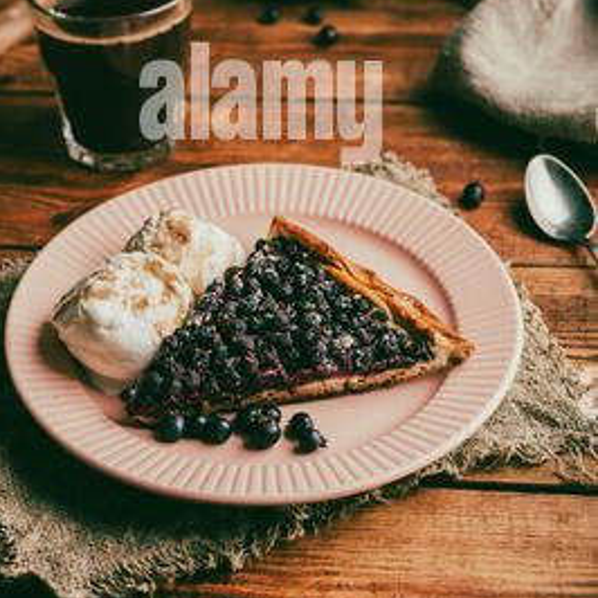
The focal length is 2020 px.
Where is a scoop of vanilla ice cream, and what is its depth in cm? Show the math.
Location: (122, 315)
Endpoints: (82, 363), (169, 264)
Span in the image = √((169 − 82)² + (363 − 264)²) = 132 px
Real span ≈ 5.7 cm
Distance = focal length × real span ÷ span in the image = 2020 × 5.7 ÷ 132 = 87.2 cm
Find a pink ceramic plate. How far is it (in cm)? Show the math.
Location: (345, 421)
Endpoints: (7, 358), (520, 318)
Span in the image = √((520 − 7)² + (358 − 318)²) = 515 px
Real span ≈ 22.6 cm
Distance = focal length × real span ÷ span in the image = 2020 × 22.6 ÷ 515 = 88.6 cm
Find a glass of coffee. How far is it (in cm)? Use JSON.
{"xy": [111, 46], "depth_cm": 102.5}
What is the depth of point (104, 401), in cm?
87.1
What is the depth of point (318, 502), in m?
0.829
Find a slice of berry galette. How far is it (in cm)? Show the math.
Location: (293, 336)
Endpoints: (127, 394), (428, 309)
Span in the image = √((428 − 127)² + (394 − 309)²) = 313 px
Real span ≈ 13.6 cm
Distance = focal length × real span ÷ span in the image = 2020 × 13.6 ÷ 313 = 87.8 cm
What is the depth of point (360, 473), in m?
0.819
